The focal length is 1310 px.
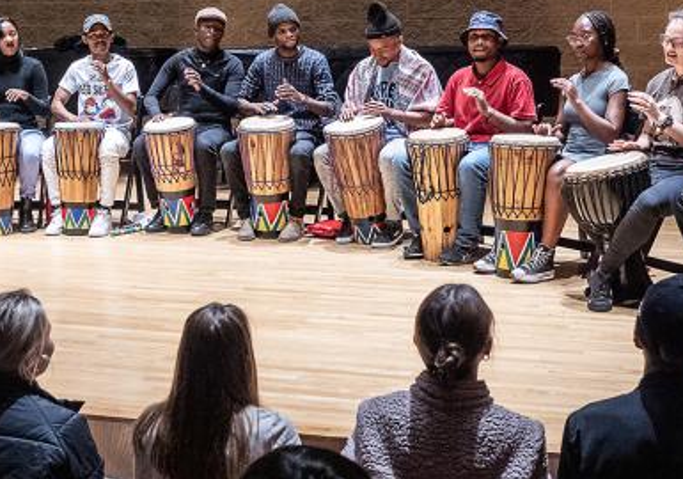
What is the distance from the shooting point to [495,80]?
21.0 ft

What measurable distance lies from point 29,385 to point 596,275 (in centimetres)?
308

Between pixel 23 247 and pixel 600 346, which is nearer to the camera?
pixel 600 346

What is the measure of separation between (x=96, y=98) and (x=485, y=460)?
17.1ft

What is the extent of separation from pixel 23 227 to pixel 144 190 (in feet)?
2.44

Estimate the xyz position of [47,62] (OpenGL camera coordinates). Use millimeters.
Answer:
(-2142, 1292, -9452)

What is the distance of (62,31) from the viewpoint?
10.2 meters

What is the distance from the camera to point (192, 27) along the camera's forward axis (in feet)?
32.5

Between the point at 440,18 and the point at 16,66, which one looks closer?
the point at 16,66

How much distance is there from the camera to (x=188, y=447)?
8.27 feet

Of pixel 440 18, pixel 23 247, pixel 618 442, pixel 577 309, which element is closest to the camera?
pixel 618 442

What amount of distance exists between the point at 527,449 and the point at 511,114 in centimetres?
402

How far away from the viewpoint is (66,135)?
6818 mm

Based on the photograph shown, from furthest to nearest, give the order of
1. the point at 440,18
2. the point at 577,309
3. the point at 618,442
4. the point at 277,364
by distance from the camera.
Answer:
1. the point at 440,18
2. the point at 577,309
3. the point at 277,364
4. the point at 618,442

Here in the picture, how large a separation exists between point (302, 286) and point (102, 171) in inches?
77.0

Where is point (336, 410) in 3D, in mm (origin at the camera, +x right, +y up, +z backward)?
(-17, -494, -3806)

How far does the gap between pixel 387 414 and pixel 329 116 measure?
459 centimetres

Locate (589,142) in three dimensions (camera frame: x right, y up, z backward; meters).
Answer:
(1.05, 0.41, -5.85)

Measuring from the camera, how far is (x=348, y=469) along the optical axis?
166 centimetres

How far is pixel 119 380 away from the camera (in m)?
4.09

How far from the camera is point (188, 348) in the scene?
2524 mm

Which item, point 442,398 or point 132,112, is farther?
point 132,112

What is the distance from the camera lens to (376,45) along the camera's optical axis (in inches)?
265
